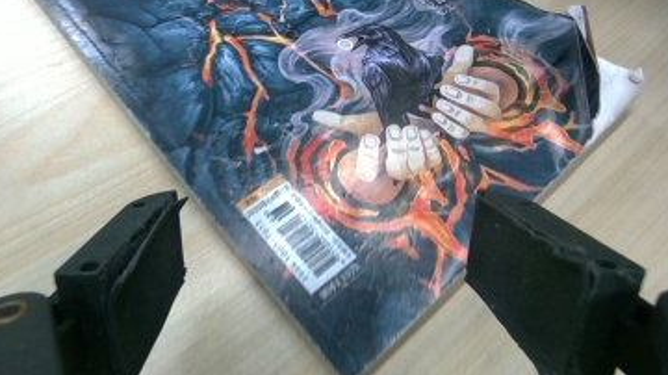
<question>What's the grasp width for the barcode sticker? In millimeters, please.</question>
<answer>approx. 18 millimeters</answer>
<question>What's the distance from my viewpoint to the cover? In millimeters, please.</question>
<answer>approx. 167 millimeters</answer>
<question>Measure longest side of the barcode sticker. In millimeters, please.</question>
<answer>approx. 37 millimeters</answer>
